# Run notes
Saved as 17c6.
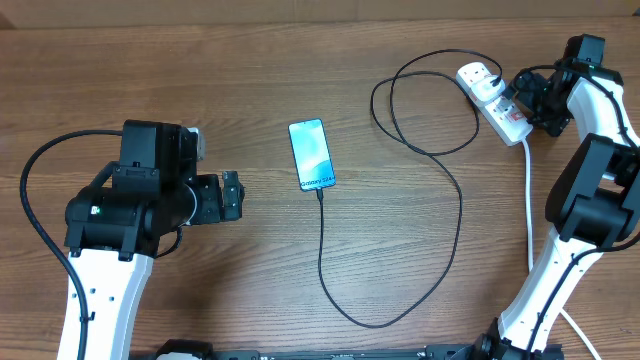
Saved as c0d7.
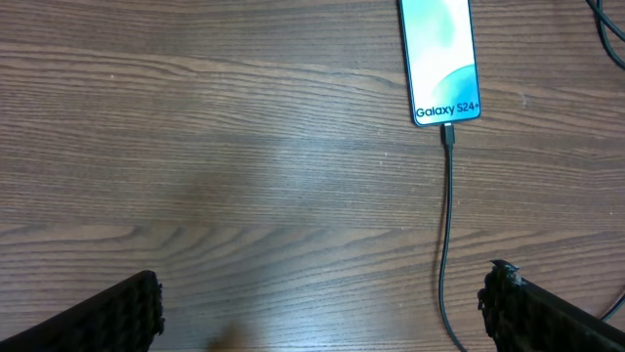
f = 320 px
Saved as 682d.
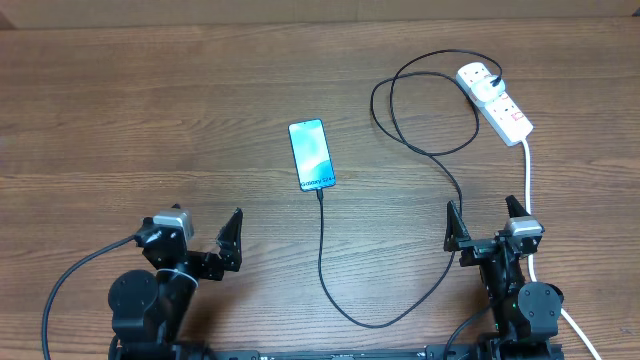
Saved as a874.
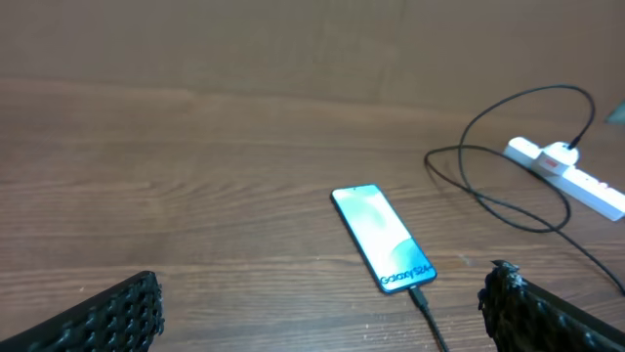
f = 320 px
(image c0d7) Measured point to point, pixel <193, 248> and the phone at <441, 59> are 12.5in apart.
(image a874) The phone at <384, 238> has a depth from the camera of 15.5in.
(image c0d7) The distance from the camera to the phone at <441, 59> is 12.9in.
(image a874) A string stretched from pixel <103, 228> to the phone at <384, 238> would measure 12.7in.
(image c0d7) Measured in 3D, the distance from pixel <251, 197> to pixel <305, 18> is 7.3in.
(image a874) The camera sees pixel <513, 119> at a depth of 29.7in.
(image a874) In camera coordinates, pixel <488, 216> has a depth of 18.6in.
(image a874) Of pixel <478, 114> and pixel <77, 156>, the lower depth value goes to pixel <77, 156>.
